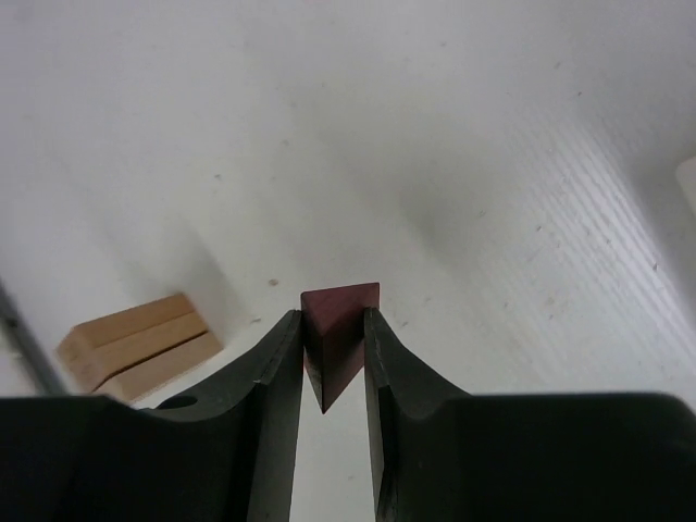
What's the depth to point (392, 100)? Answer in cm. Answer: 21.3 cm
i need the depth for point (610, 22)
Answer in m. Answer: 0.177 m
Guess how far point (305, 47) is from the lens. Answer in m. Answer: 0.224 m
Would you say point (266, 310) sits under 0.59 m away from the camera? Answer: yes
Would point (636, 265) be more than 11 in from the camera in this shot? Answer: no
